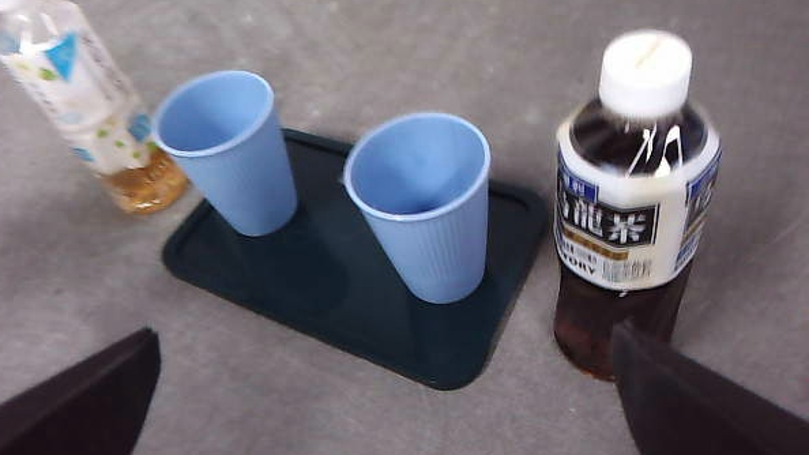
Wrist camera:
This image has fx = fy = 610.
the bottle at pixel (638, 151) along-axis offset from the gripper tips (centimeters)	12.8
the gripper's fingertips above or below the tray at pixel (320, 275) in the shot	below
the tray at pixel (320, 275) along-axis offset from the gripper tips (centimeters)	28.1
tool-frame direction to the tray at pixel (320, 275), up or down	down
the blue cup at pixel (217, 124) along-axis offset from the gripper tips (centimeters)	33.8
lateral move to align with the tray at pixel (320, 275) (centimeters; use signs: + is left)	4.5
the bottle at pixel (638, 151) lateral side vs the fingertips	right
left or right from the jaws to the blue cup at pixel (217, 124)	left
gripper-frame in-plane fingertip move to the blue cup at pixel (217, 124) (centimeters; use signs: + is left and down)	12.3, 4.1
